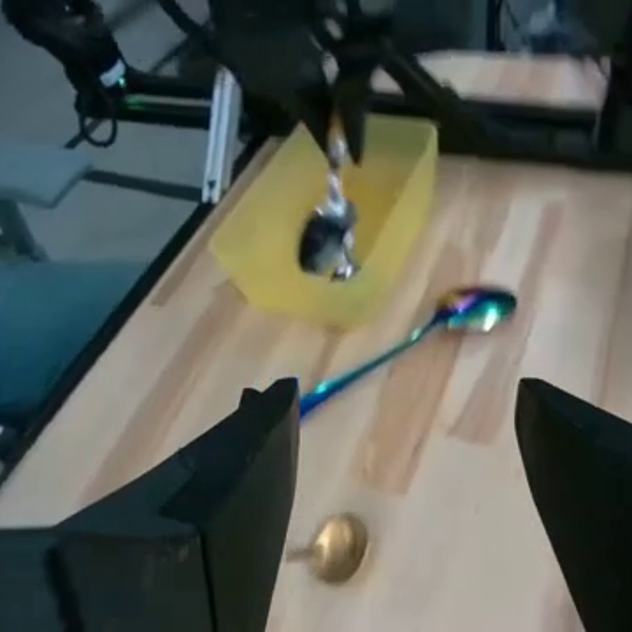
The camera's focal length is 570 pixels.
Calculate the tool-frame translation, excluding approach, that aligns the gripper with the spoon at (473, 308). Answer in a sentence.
The sideways and vertical offset from the gripper's axis to the spoon at (473, 308) is 7 cm to the right and 9 cm down.
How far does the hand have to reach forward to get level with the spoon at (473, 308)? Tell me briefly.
Around 30 cm to go.
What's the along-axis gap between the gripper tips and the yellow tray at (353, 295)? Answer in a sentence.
That'd be 29 cm.
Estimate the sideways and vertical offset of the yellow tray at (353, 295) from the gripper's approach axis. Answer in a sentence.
It's 2 cm to the left and 8 cm down.
